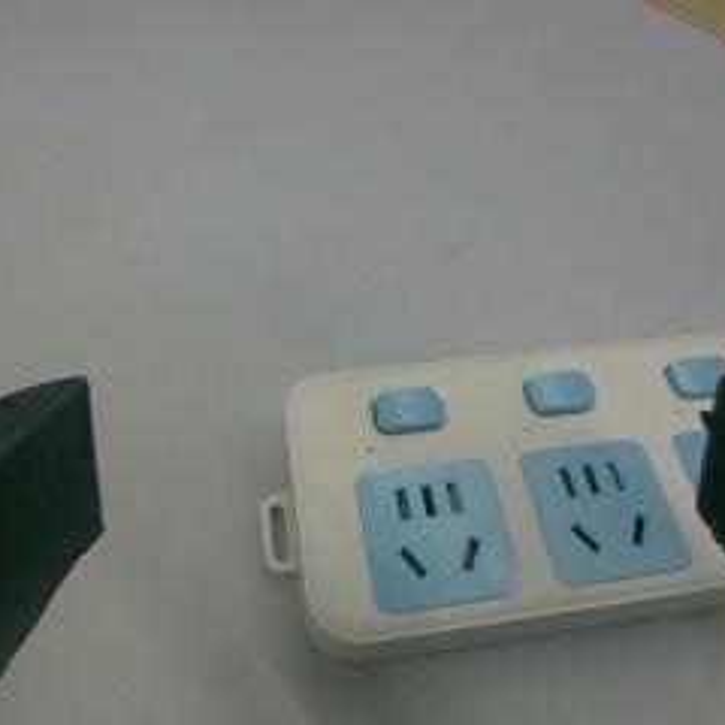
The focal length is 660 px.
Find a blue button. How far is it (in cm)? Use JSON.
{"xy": [406, 409], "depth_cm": 17.2}
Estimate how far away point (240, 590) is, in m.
0.175
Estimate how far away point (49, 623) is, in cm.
16.9
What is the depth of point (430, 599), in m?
0.147
